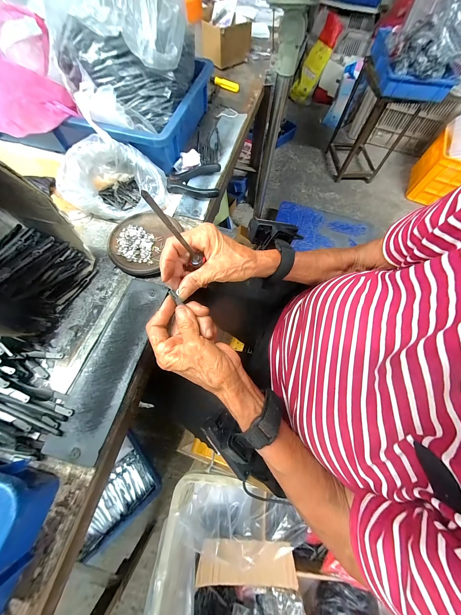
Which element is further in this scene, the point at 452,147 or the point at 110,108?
the point at 452,147

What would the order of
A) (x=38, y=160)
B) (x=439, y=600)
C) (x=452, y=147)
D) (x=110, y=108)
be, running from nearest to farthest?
(x=439, y=600)
(x=110, y=108)
(x=38, y=160)
(x=452, y=147)

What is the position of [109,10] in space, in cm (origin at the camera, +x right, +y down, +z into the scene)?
(-16.1, -39.8, 27.9)

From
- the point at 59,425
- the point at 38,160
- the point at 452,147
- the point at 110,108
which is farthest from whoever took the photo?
the point at 452,147

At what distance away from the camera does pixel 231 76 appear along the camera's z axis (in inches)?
21.88

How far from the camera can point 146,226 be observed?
1.148 feet

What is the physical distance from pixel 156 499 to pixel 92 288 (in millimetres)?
760

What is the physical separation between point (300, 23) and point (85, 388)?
837mm

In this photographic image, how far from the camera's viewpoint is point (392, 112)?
1303 millimetres

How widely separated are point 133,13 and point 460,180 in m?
1.664

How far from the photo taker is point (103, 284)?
31.5 centimetres

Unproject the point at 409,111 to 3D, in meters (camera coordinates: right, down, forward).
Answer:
(1.110, -1.220, 1.264)

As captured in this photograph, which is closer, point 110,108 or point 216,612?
point 110,108

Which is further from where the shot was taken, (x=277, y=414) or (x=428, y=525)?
(x=277, y=414)

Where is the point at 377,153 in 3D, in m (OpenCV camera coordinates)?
(1.058, -1.114, 1.480)

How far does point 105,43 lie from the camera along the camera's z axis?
1.036 ft

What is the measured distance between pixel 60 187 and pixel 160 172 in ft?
0.498

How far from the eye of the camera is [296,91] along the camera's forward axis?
162.8 cm

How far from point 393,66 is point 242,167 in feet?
2.307

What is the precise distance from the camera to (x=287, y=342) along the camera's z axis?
30.5 centimetres

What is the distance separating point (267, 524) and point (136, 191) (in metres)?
0.839

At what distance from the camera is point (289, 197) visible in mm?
1312

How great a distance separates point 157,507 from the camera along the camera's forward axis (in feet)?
2.322
